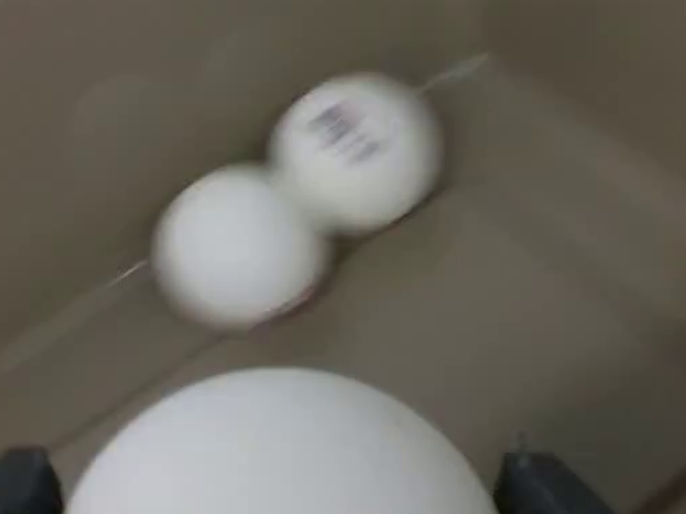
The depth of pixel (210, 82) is 33.8 centimeters.
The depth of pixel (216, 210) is 31.0 centimeters.
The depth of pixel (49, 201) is 32.3 centimeters.
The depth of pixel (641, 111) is 32.2 centimeters.
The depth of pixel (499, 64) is 36.7 centimeters.
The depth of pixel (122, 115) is 32.5 centimeters.
